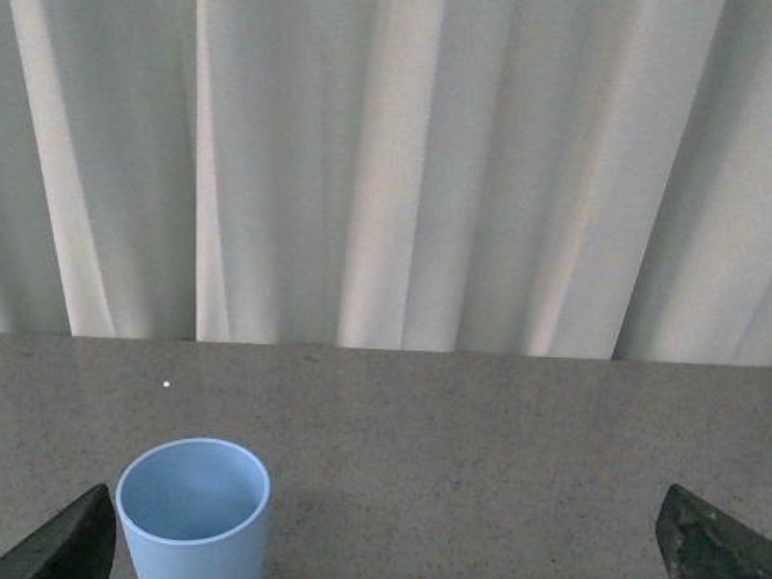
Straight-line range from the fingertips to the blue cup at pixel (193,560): 9.2 inches.
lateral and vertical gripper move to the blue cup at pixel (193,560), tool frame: Left: 2.7 inches, down: 6.5 inches.
